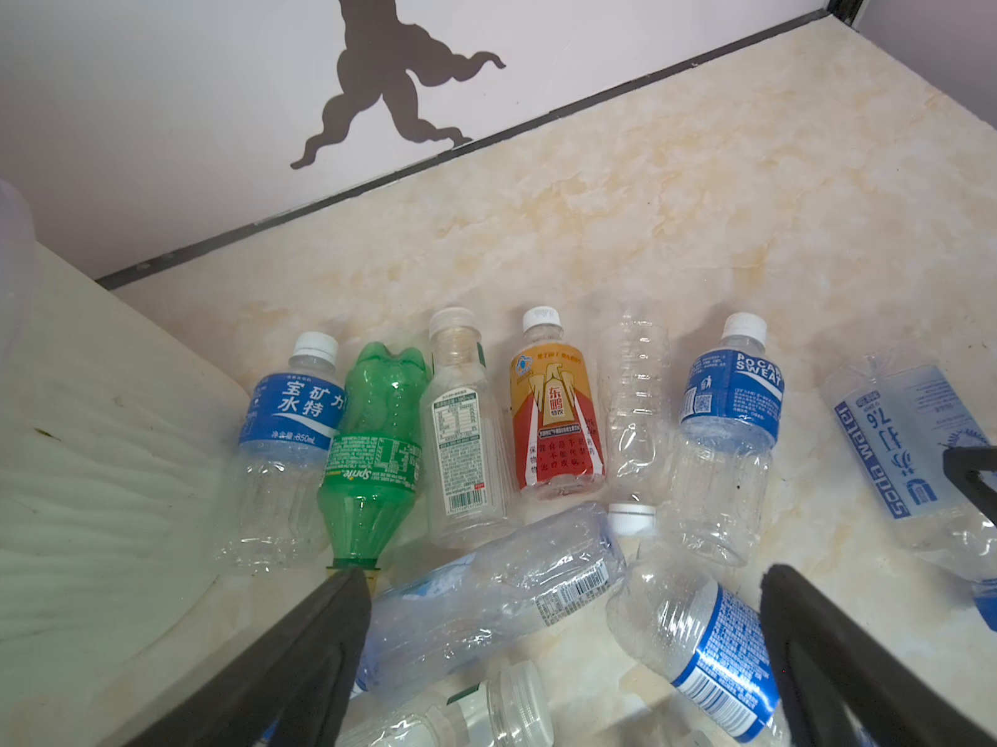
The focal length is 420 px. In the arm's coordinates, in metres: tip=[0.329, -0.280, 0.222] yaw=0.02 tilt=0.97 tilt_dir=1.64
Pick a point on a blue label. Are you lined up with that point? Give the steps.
Blue label: pixel (296, 408)
Where the gripper would land if it went straight down: (576, 600)
Offset right in the picture ~ -0.190 m
Offset up in the picture ~ 0.110 m
Picture right, in the arm's axes = (cos(yaw), sin(yaw)) = (cos(0.02), sin(0.02)) = (1.000, 0.020)
Picture up, in the arm's axes = (-sin(yaw), cos(yaw)) = (-0.020, 1.000)
Move = offset right * picture right + offset up * picture up = -0.190 * (1.000, 0.020) + 0.110 * (-0.020, 1.000) = (-0.192, 0.106) m
Target = tip + move = (0.329, -0.280) + (-0.192, 0.106) = (0.137, -0.174) m
Length of the move = sqrt((-0.192)**2 + 0.106**2) = 0.219 m
Lined up (within 0.02 m)? 0.219 >= 0.02, so no
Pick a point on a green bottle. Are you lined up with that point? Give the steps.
Green bottle: pixel (371, 475)
Where the gripper would land if it went straight down: (576, 600)
Offset right in the picture ~ -0.129 m
Offset up in the picture ~ 0.066 m
Picture right, in the arm's axes = (cos(yaw), sin(yaw)) = (cos(0.02), sin(0.02)) = (1.000, 0.020)
Picture up, in the arm's axes = (-sin(yaw), cos(yaw)) = (-0.020, 1.000)
Move = offset right * picture right + offset up * picture up = -0.129 * (1.000, 0.020) + 0.066 * (-0.020, 1.000) = (-0.130, 0.063) m
Target = tip + move = (0.329, -0.280) + (-0.130, 0.063) = (0.199, -0.217) m
Length of the move = sqrt((-0.130)**2 + 0.063**2) = 0.144 m
Lined up (within 0.02 m)? 0.144 >= 0.02, so no
